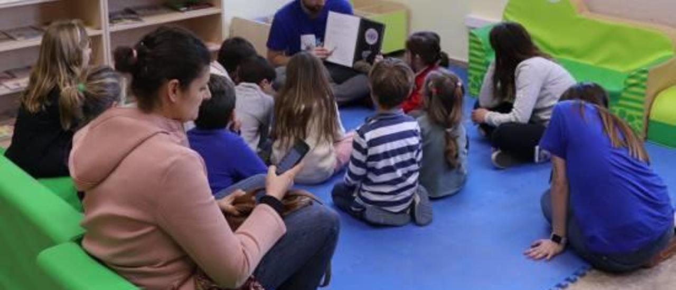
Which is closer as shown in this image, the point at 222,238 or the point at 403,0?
the point at 222,238

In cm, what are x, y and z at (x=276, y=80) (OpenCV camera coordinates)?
(-35, -37, 464)

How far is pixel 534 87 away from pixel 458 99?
59 centimetres

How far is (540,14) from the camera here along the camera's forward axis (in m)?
5.09

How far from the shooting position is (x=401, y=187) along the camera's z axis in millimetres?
3367

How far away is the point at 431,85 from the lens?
3.59m

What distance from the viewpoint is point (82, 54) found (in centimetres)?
328

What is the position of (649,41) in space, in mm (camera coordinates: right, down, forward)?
(1768, -585, 4605)

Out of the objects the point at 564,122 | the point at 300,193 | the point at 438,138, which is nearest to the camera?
the point at 300,193

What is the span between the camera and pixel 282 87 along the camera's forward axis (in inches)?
151

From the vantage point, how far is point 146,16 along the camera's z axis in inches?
203

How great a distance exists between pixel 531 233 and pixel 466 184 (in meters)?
0.56

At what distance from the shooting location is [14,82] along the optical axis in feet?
15.0

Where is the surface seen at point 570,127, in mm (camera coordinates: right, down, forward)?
(838, -62, 2926)

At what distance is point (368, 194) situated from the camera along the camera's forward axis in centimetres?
340

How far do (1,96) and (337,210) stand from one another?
234 cm

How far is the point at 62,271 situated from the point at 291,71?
2.05m

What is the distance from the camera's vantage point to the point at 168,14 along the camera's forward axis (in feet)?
17.1

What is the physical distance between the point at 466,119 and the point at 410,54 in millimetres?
596

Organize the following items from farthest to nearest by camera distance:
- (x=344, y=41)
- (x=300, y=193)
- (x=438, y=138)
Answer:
1. (x=344, y=41)
2. (x=438, y=138)
3. (x=300, y=193)

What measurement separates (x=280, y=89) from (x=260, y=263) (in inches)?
71.0

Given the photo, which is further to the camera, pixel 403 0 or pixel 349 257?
pixel 403 0
